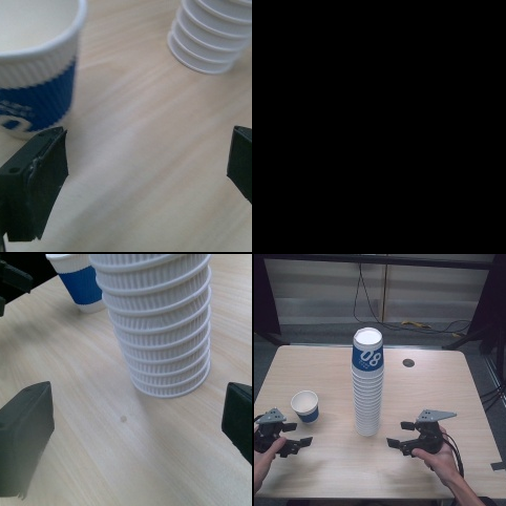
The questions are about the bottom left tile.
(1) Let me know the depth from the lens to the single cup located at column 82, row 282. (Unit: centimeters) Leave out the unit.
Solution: 30.9
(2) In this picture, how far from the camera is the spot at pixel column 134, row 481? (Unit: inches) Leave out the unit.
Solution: 6.6
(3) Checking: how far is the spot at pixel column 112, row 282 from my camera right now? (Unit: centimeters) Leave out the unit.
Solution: 13.8
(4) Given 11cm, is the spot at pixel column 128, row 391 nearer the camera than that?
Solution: no
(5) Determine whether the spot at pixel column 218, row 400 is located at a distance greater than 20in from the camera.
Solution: no
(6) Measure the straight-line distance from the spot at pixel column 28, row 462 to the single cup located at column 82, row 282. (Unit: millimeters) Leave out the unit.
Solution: 285
